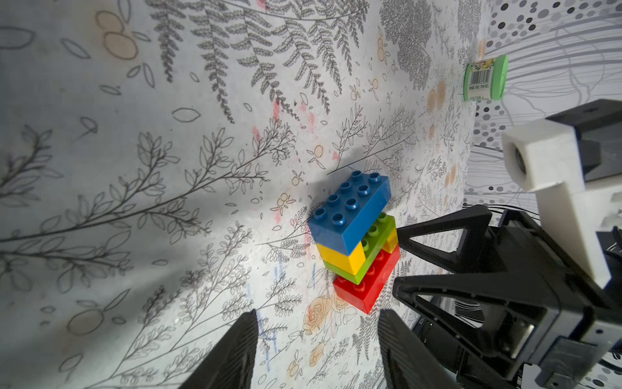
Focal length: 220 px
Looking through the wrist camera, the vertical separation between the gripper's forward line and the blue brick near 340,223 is 0.9cm up.
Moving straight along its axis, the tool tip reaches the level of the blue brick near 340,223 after 5.6cm.
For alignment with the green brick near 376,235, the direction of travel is right.
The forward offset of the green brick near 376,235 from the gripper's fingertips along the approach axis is 7.9cm.
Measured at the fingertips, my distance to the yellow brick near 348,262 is 5.8cm.
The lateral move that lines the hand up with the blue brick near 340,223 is 1.6cm to the right.
